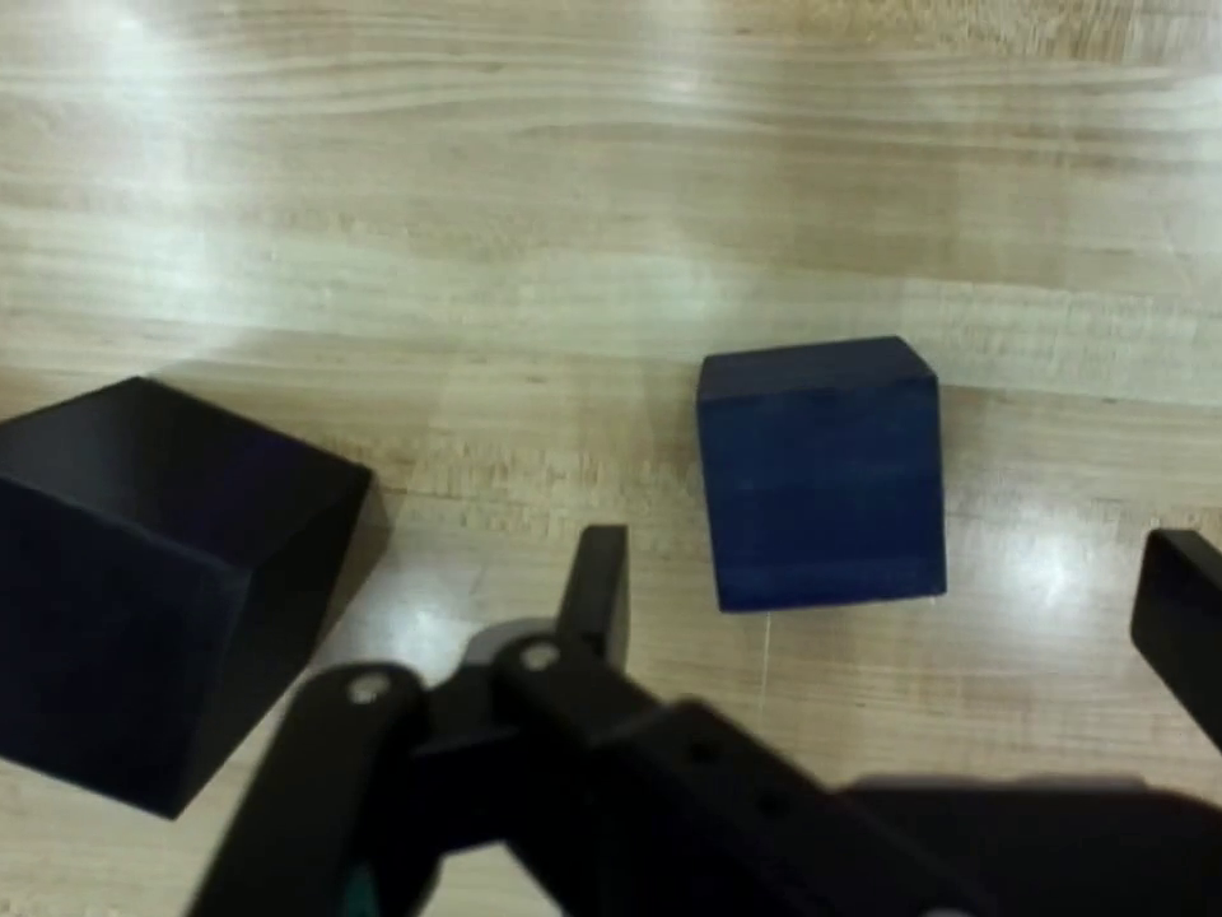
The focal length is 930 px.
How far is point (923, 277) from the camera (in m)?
0.234
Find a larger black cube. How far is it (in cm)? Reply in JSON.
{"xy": [88, 613], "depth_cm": 19.2}
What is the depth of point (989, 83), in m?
0.221
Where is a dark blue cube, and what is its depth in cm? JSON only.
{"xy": [824, 492], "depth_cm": 19.8}
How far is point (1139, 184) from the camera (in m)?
0.226
